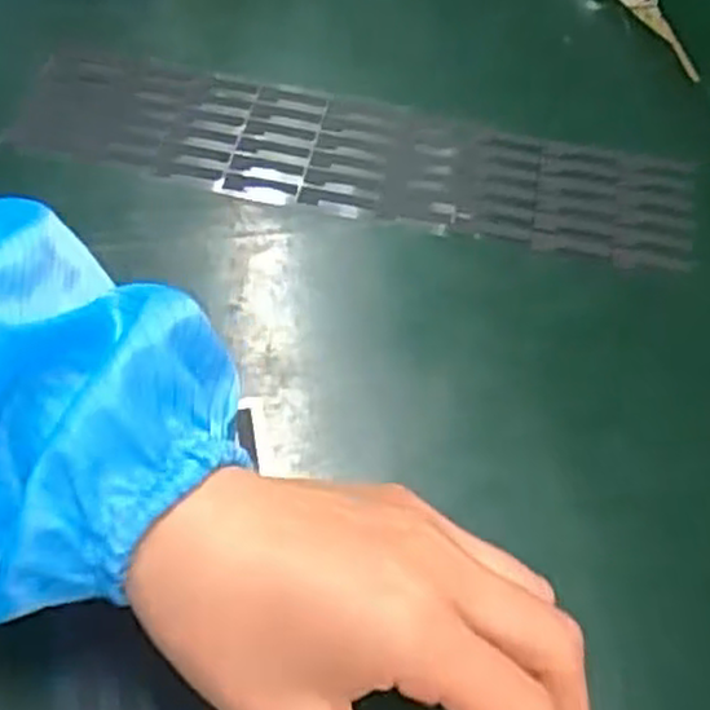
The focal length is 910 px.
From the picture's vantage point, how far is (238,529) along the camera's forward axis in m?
0.26

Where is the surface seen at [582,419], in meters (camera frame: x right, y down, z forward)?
(0.091, 0.025, 0.371)

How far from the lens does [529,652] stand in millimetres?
255

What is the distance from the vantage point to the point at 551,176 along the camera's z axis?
17.31 inches

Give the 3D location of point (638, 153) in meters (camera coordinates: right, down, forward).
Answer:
(0.141, -0.101, 0.449)

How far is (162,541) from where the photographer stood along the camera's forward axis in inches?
10.03

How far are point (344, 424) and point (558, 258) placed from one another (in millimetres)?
129

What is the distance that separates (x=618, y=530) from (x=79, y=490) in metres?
0.20

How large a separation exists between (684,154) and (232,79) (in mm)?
234

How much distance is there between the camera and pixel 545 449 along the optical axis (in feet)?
1.20

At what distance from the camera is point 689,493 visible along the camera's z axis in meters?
0.36

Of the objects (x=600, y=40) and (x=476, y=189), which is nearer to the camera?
(x=476, y=189)

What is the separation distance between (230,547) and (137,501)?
0.099 feet

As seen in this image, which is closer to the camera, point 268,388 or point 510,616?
point 510,616

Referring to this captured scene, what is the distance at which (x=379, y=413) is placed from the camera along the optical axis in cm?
37.0

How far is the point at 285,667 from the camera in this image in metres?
0.24

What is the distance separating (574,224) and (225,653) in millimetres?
265

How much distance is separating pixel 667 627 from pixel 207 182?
10.56 inches

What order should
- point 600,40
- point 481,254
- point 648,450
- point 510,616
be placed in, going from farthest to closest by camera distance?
point 600,40
point 481,254
point 648,450
point 510,616

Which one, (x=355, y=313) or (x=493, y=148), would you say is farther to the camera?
(x=493, y=148)

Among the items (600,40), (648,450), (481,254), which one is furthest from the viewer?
(600,40)

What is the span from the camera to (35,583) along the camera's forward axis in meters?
0.26

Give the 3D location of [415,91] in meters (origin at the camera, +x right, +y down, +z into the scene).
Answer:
(0.035, -0.150, 0.503)
